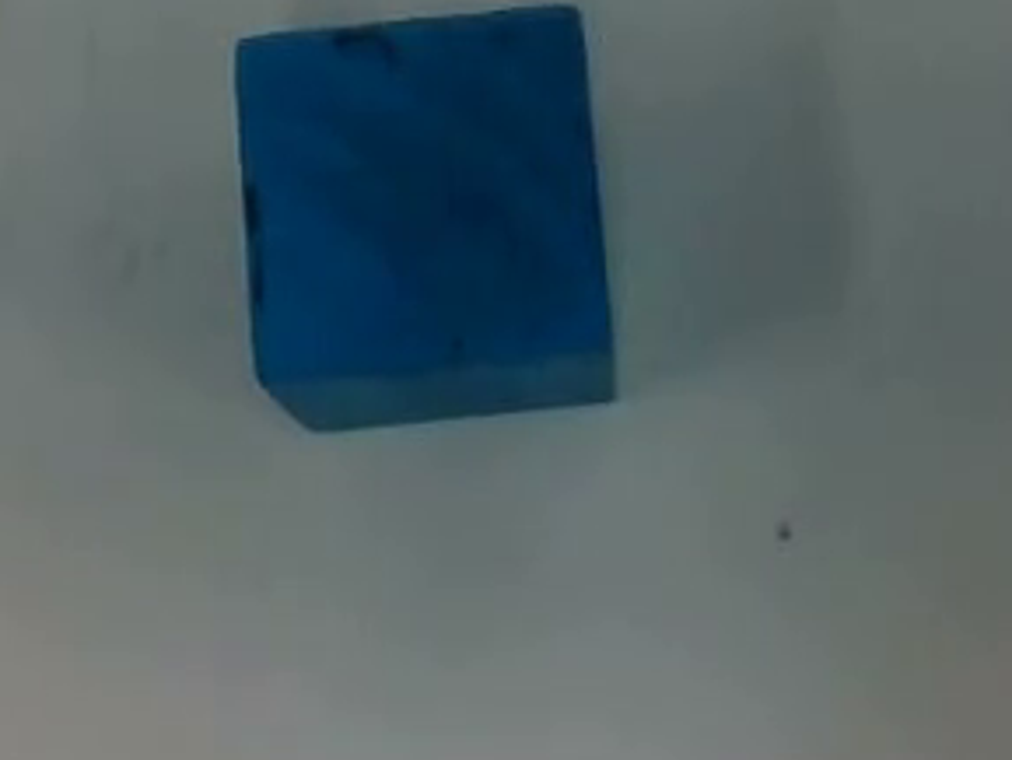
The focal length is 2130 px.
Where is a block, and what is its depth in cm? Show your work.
Pixel: (414, 155)
Edge pixels: (246, 237), (598, 204)
Size in pixels = √((598 - 246)² + (237 - 204)²) = 354 px
Real size ≈ 4.9 cm
Depth = focal length · real size / size in pixels = 2130 · 4.9 / 354 = 29.5 cm
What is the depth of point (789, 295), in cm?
34.2
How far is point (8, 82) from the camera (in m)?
0.355
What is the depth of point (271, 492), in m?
0.341
